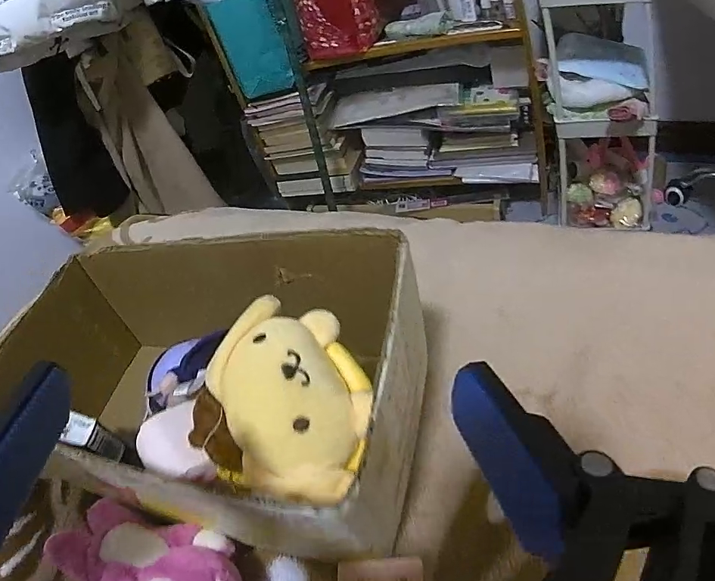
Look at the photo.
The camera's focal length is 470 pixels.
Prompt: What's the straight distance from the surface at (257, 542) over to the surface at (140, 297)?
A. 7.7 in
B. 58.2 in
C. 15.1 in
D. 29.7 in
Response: A. 7.7 in

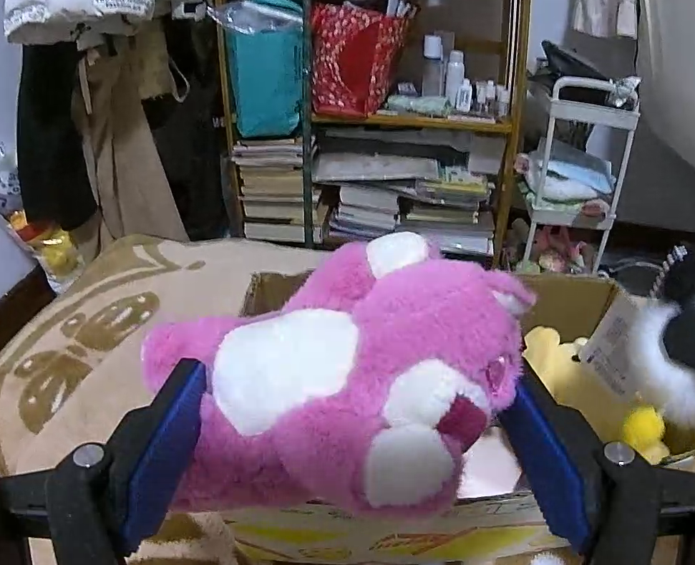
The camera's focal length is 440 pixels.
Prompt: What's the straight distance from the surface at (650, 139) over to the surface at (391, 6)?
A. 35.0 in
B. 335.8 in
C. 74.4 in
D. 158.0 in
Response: A. 35.0 in

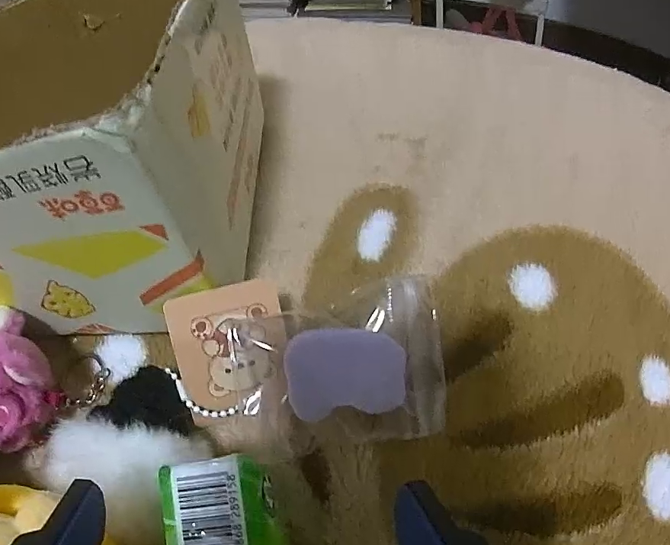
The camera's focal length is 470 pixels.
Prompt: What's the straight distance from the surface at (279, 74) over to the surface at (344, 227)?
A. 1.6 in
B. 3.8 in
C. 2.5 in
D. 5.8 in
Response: D. 5.8 in

